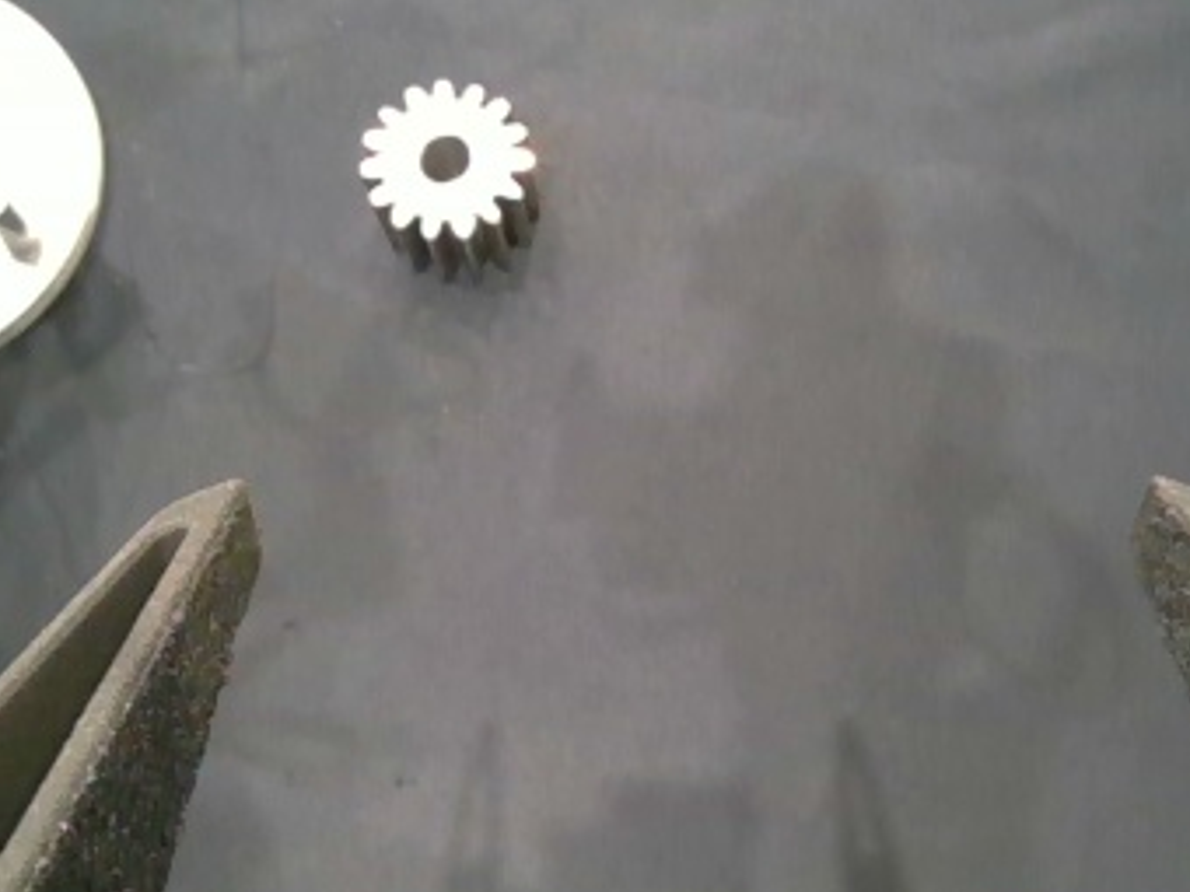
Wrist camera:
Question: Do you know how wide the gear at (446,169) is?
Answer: 4.8 centimetres

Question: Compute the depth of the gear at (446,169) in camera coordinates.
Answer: 33.9 centimetres

